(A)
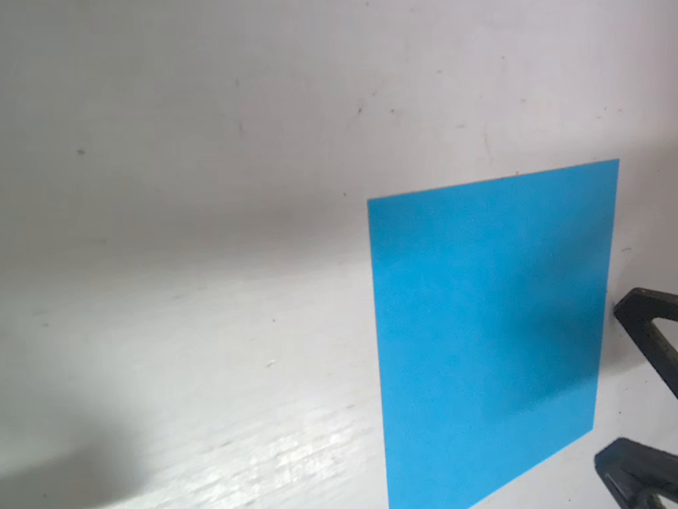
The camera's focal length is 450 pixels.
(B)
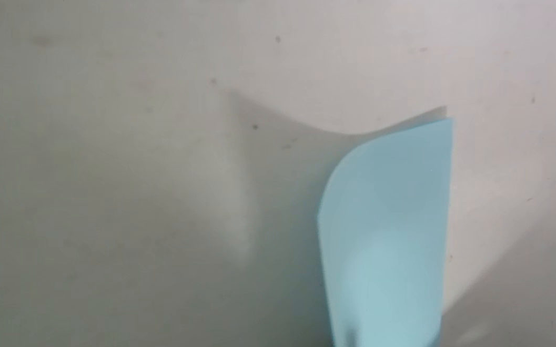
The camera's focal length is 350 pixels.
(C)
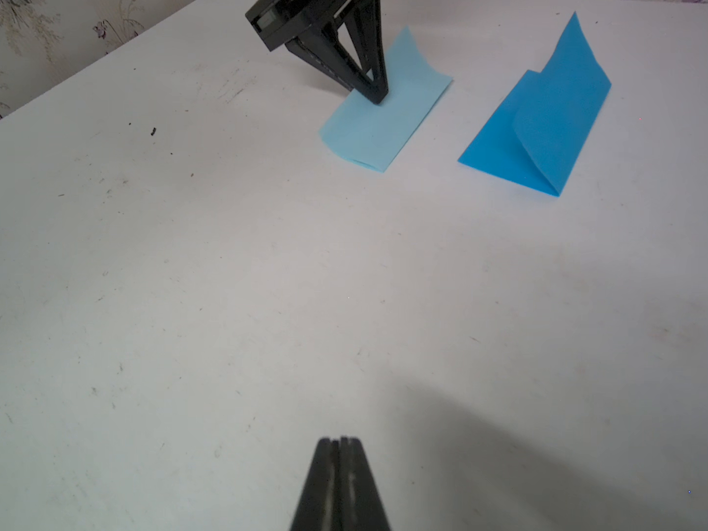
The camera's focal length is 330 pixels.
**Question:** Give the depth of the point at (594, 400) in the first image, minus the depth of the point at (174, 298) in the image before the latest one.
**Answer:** 12.8 cm

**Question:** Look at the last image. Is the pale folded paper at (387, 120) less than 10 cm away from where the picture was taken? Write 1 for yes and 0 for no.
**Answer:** 0

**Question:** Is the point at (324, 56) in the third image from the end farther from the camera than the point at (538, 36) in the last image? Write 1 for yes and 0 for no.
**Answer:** 0

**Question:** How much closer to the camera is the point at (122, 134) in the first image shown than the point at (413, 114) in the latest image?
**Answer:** 17.9 cm

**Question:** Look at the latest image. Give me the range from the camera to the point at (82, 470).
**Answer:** 15.2 cm

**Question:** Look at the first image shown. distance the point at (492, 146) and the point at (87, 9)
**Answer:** 10.6 cm

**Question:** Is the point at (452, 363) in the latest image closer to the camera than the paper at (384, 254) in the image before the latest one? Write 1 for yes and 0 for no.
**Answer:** 0

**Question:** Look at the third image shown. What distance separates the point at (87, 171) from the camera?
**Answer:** 29.6 cm

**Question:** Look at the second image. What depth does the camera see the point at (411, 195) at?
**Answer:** 9.0 cm

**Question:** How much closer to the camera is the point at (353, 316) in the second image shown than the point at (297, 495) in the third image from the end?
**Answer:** 3.5 cm

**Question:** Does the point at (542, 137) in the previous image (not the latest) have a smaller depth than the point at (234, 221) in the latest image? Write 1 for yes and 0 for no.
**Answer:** 1

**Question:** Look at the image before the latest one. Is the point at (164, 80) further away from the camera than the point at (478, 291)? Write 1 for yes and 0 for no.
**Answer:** 0

